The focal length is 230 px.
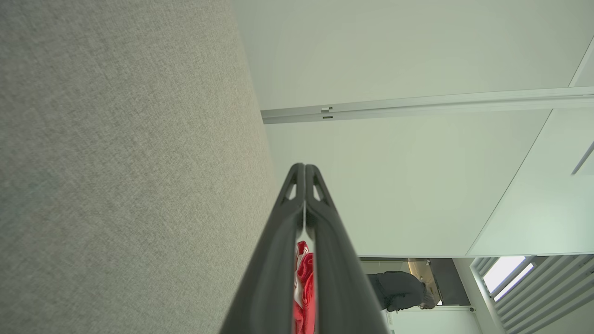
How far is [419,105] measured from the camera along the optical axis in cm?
70.9

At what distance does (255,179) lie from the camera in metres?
0.350

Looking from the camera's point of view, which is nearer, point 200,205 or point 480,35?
point 200,205

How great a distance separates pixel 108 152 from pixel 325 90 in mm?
641

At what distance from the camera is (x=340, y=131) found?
0.797 m

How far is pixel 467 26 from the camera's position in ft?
1.833

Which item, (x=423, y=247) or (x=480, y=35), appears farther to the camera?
(x=423, y=247)

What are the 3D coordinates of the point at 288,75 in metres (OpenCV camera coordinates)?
(-0.026, -0.252, 0.678)

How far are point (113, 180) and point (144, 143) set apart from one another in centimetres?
3.2

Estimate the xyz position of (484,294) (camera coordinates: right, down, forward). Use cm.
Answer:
(226.1, 163.5, 262.5)

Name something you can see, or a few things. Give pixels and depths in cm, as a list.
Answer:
- garment [304,283]: 50.6 cm

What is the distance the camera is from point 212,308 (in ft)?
0.743

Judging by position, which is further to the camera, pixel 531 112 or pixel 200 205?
pixel 531 112

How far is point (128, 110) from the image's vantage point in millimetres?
141

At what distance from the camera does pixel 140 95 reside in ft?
0.492

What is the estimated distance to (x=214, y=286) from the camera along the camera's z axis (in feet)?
0.752

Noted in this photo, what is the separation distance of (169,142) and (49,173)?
79 millimetres

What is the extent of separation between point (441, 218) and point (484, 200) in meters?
0.188
